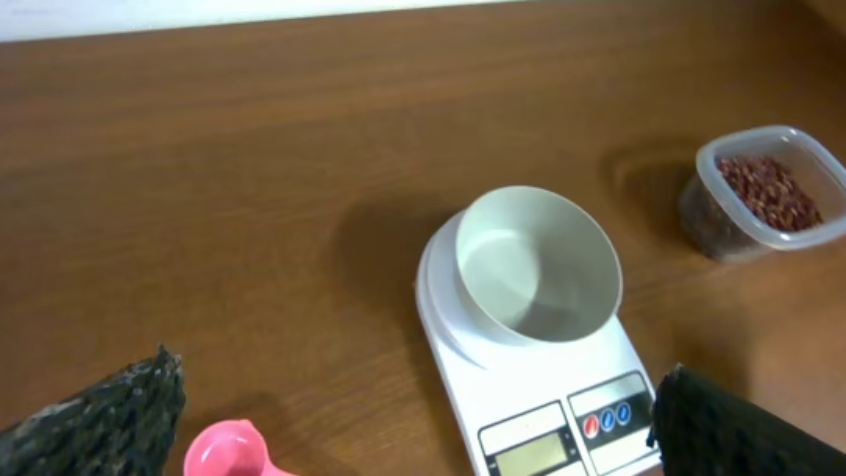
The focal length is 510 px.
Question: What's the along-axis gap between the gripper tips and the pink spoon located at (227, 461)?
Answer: 0.139 m.

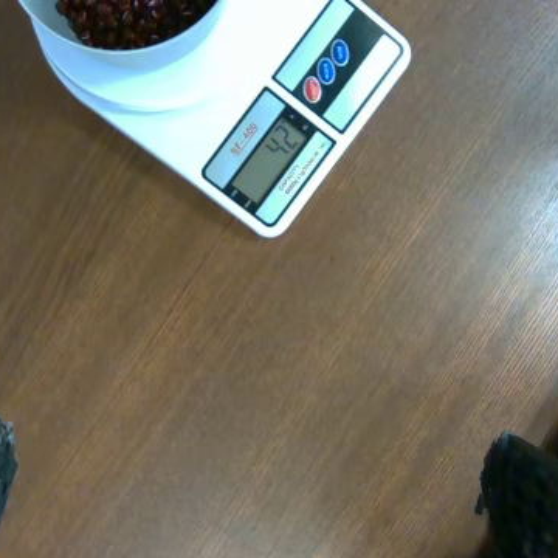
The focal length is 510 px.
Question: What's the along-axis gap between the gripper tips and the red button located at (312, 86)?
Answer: 0.260 m.

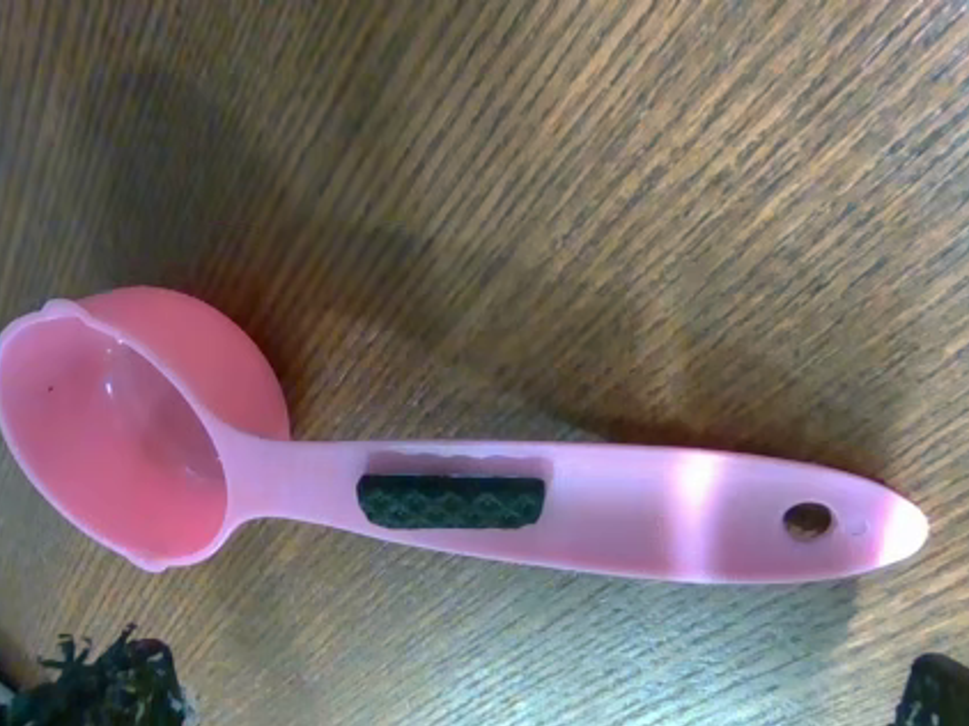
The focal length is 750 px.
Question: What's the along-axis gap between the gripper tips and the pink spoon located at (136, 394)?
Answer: 0.050 m.

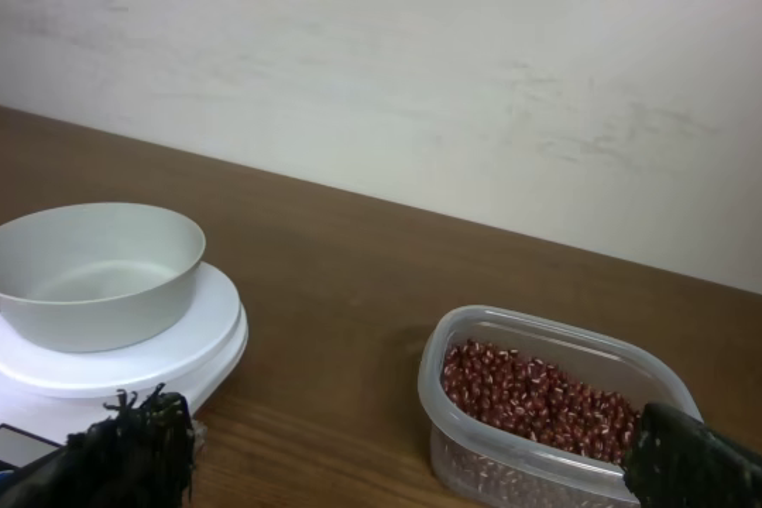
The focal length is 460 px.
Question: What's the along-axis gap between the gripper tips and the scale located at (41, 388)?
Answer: 0.119 m.

